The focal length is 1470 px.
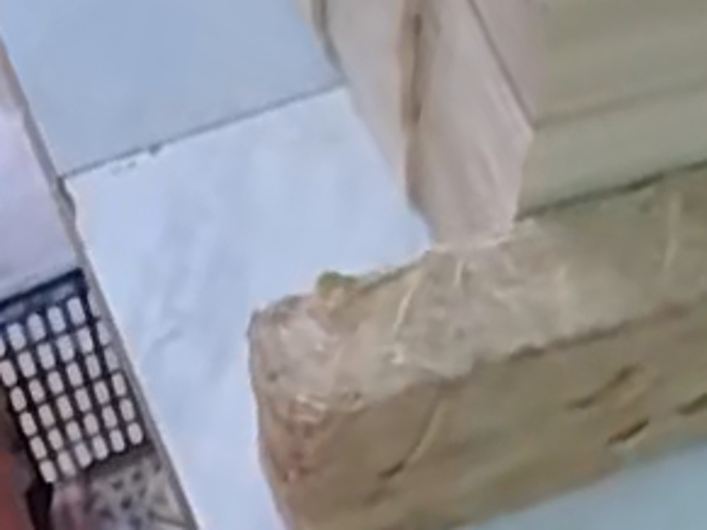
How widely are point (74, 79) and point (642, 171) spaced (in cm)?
27.4

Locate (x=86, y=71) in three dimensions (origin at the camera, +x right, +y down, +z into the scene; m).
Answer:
(-0.110, -0.079, 0.612)

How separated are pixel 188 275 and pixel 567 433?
0.542ft

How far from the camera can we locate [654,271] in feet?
1.343

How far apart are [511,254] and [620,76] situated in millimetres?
58

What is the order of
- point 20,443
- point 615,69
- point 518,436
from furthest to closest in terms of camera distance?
point 20,443 → point 518,436 → point 615,69

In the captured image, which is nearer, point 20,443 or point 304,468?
point 304,468

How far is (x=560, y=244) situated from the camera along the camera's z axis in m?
0.416

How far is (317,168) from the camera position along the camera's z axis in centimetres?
57.2

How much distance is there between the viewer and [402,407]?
1.290 ft

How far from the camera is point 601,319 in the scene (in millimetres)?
399

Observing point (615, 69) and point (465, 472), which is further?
point (465, 472)

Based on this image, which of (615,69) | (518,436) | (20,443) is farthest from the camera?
(20,443)

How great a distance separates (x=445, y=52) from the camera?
0.464 metres

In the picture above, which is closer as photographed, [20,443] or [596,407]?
[596,407]

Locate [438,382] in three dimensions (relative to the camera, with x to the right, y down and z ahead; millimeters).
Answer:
(23, 32, 391)

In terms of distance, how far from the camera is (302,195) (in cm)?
56.3

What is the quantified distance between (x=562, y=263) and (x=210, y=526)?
0.153 metres

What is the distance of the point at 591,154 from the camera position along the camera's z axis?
41.1 cm

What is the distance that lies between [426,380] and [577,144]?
3.09 inches

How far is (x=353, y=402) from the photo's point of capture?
1.272 ft

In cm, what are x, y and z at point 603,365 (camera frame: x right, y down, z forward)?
(7.1, 2.9, 41.4)
